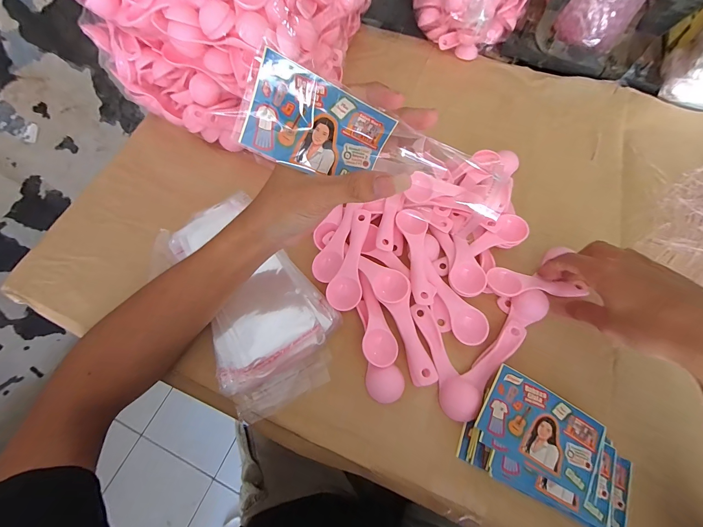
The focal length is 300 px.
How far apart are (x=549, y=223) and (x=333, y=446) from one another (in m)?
0.346

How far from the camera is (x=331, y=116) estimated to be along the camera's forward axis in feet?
0.661

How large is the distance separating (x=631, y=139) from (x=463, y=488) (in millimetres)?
491

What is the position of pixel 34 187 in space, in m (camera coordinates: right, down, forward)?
(-0.792, -0.191, 0.743)

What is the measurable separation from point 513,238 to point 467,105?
24.0cm

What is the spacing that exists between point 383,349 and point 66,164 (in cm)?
98.1

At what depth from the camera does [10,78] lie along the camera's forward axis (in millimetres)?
635

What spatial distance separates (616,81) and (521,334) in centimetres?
44.8

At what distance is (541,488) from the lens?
0.774ft

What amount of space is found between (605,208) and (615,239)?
0.159ft

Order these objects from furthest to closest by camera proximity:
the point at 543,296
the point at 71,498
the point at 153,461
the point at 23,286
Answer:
the point at 153,461
the point at 23,286
the point at 543,296
the point at 71,498

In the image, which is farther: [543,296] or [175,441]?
[175,441]

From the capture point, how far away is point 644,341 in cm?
21.6

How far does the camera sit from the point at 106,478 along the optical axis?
999 millimetres

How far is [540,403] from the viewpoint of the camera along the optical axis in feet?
0.842

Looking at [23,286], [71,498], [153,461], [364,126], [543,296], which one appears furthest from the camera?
[153,461]

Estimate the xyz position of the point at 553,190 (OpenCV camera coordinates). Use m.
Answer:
(0.262, -0.095, 0.387)

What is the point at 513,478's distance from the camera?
0.239 m

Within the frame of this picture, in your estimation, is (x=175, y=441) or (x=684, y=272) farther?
(x=175, y=441)

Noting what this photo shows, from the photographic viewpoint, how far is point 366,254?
325 millimetres

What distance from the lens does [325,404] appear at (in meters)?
0.287

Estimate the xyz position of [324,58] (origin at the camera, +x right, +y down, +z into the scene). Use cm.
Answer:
(-3.4, -25.9, 37.6)

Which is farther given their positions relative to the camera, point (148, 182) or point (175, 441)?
point (175, 441)
